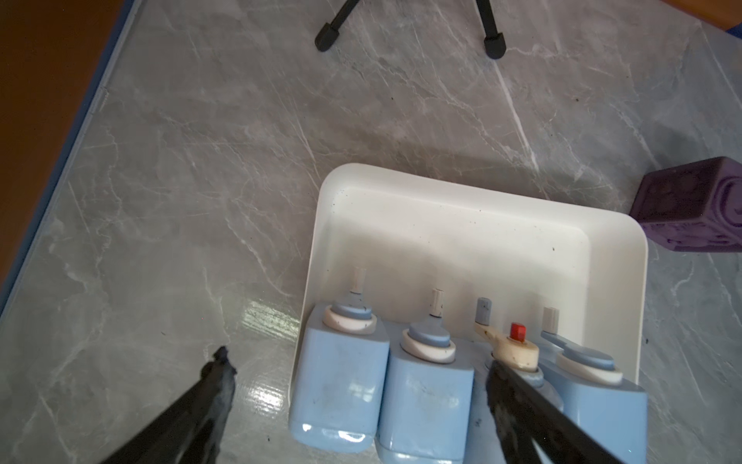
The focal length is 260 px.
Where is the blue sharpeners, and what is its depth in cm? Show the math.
Location: (341, 381)
Endpoints: (299, 354), (386, 367)
Size in the image = sqrt((386 - 299)^2 + (367 - 354)^2) = 88 px
Real size: about 5.2 cm
Depth = focal length * real size / size in the image = 260 * 5.2 / 88 = 15.4 cm
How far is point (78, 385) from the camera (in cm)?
21.1
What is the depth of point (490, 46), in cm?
23.8
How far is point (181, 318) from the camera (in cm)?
21.9
